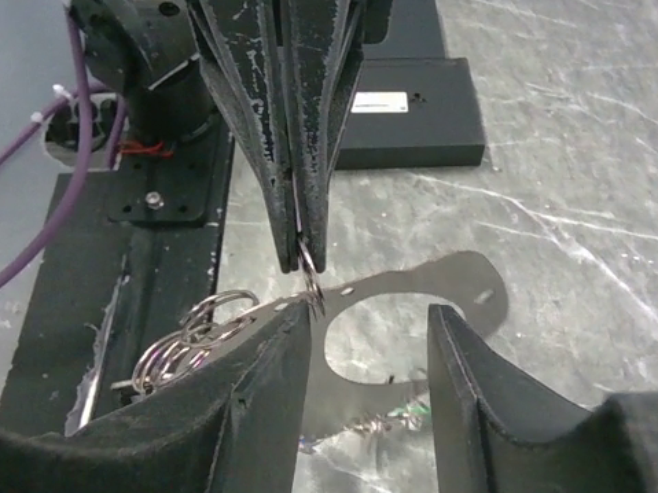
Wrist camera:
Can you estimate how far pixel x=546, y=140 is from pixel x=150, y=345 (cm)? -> 34.1 cm
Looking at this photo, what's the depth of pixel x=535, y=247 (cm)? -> 42.5 cm
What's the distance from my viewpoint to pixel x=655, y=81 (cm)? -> 51.1 cm
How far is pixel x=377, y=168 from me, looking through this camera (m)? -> 0.468 m
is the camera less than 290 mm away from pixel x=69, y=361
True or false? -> false
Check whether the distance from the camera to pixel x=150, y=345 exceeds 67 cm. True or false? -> false
